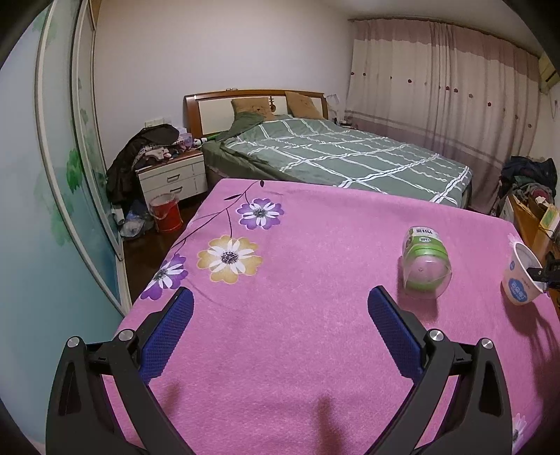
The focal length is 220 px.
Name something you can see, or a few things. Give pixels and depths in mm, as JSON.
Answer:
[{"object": "green label", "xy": [425, 239], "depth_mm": 188}, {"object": "green checked cover", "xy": [333, 154], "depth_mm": 1303}, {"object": "red bucket", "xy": [166, 212], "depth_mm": 1484}, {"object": "pink flowered cloth", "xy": [298, 315], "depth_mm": 177}]

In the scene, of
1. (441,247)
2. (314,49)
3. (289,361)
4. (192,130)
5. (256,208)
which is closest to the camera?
(289,361)

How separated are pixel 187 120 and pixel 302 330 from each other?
2205 mm

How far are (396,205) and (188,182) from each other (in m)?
1.74

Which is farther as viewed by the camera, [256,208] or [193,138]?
[193,138]

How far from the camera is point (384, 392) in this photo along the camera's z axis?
11.2 centimetres

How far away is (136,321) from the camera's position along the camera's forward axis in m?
0.16

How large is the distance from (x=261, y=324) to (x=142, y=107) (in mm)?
2164

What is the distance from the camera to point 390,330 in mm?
79

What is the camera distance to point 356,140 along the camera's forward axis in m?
1.79

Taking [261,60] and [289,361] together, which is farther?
[261,60]

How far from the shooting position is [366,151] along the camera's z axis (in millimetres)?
1452

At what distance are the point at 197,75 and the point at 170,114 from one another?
478 mm

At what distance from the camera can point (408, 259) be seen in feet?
0.60

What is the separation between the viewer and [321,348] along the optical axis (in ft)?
0.49

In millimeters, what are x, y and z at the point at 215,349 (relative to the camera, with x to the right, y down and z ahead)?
(-49, 95, 149)

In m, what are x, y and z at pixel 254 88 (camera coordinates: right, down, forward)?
(-0.253, -1.610, 2.039)

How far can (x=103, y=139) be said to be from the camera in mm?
1348
